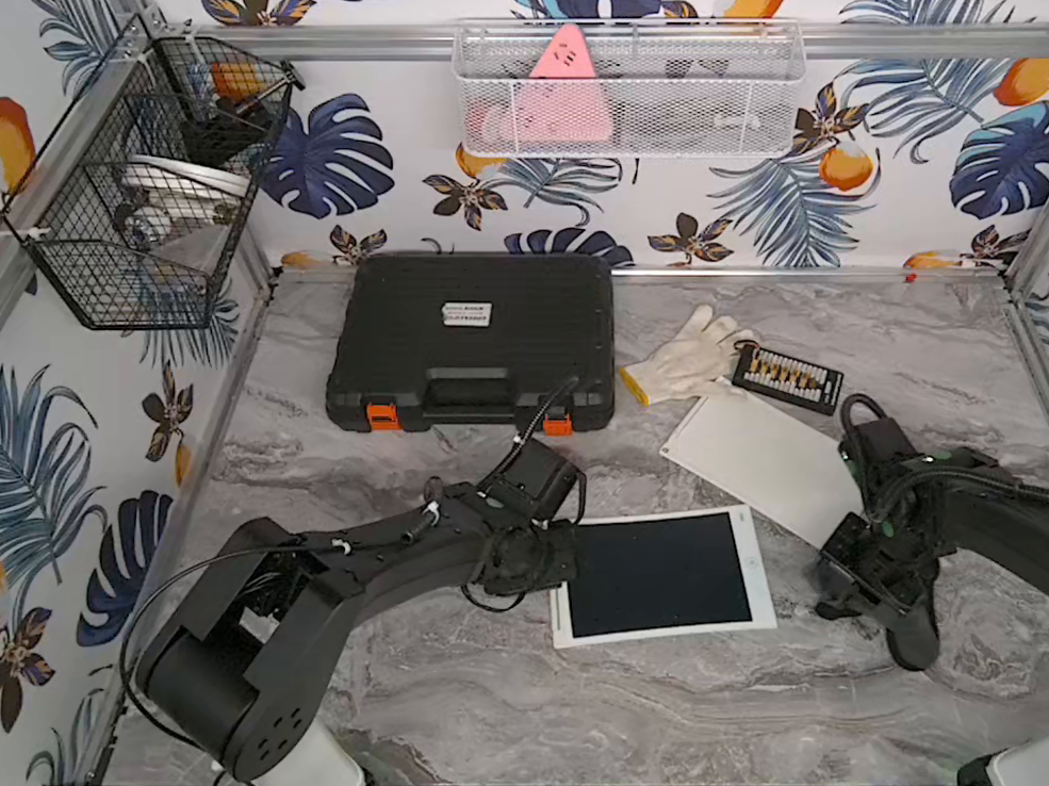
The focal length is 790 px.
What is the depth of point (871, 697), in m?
0.855
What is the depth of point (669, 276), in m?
1.291
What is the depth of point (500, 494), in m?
0.743
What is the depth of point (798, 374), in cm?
109.9
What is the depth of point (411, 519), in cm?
60.4
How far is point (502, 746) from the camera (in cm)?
81.6
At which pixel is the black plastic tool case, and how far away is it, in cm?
(440, 343), 107.7 cm
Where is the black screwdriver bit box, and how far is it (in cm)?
(814, 387), 108.8 cm
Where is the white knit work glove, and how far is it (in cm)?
(701, 353), 114.0 cm
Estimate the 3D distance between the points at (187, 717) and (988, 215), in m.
1.198
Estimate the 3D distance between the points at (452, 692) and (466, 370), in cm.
38.5
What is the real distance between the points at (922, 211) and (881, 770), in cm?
78.2
